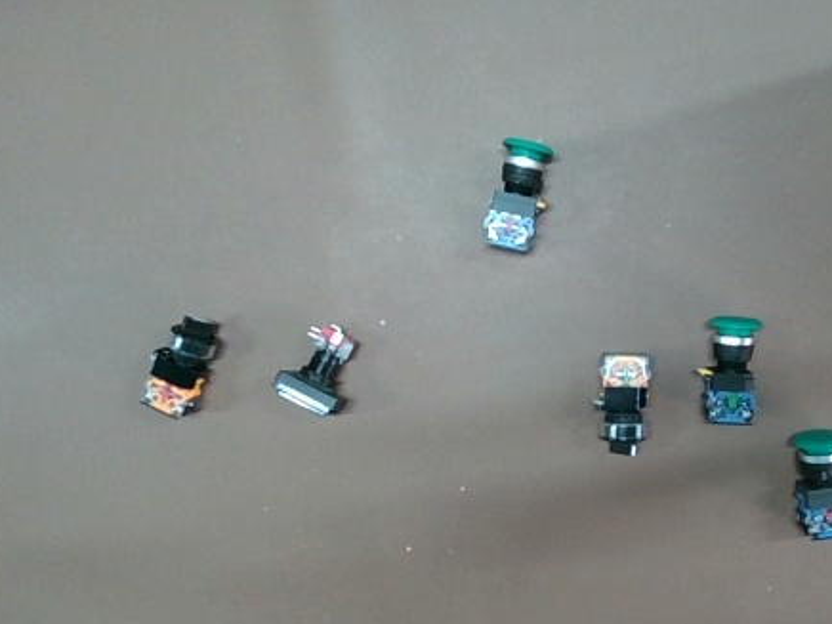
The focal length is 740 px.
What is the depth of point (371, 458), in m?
0.593
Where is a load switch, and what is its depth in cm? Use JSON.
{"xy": [319, 373], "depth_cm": 56.5}
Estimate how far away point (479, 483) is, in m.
0.589
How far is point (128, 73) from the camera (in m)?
0.566
